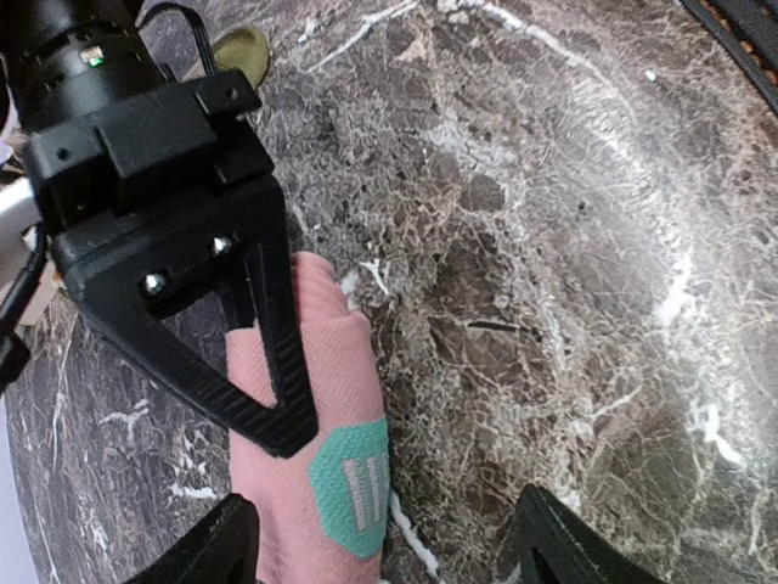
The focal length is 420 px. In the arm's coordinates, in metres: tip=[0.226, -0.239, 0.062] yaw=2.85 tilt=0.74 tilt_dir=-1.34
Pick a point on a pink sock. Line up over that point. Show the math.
Pink sock: pixel (320, 499)
Going straight down, the gripper lands at: (449, 471)
Gap right in the picture: about -0.027 m
Gap up in the picture: about -0.002 m
Picture right, in the arm's axes = (cos(yaw), sin(yaw)) = (cos(2.85), sin(2.85)) = (-0.958, 0.287)
Picture up, in the arm's axes = (-sin(yaw), cos(yaw)) = (-0.287, -0.958)
Move = gap right * picture right + gap up * picture up = -0.027 * (-0.958, 0.287) + (-0.002) * (-0.287, -0.958) = (0.026, -0.006) m
New position = tip + move = (0.226, -0.239) + (0.026, -0.006) = (0.252, -0.245) m
Length of the move = sqrt(0.026^2 + (-0.006)^2) = 0.027 m
Lined up before moving (within 0.02 m)? 0.027 >= 0.02, so no
